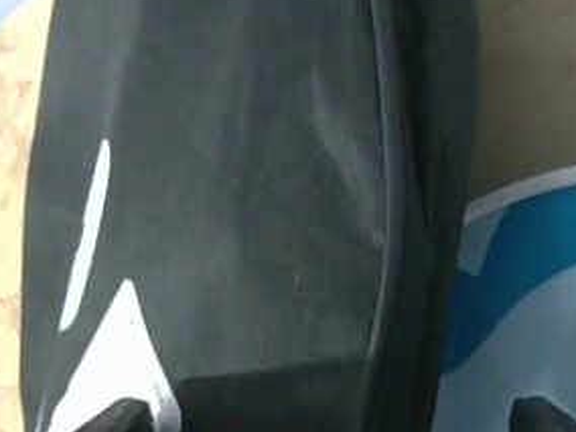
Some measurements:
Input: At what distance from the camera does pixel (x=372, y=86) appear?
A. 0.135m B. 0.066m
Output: A
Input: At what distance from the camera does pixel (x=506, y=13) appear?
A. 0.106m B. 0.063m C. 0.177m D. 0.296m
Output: C
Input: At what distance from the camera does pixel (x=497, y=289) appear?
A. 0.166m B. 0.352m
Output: A
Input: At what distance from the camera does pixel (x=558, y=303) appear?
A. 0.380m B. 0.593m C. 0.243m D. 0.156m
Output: D
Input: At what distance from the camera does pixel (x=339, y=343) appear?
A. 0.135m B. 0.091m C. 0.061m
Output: A
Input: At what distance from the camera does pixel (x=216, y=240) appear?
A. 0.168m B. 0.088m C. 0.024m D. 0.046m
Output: A
